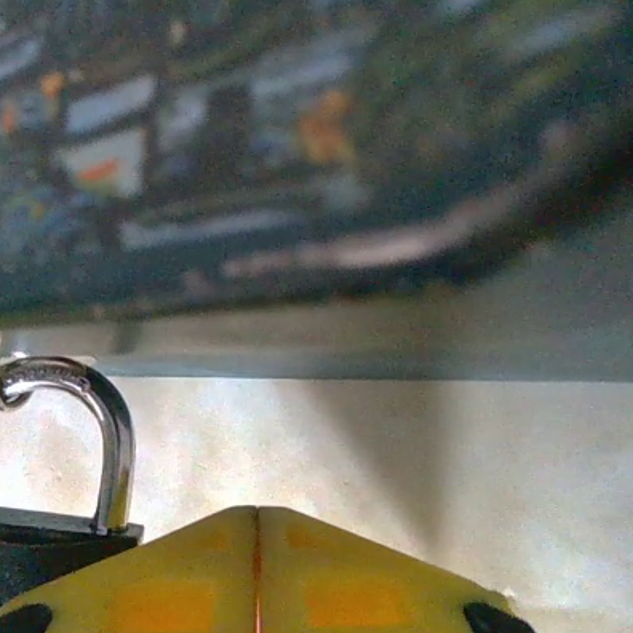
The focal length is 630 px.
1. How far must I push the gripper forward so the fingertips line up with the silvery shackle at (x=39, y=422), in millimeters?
59 mm
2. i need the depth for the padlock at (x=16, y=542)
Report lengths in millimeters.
82 mm
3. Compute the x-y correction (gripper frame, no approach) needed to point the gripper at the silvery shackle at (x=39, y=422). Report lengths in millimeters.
54 mm to the left; 23 mm down
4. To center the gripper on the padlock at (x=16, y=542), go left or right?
left
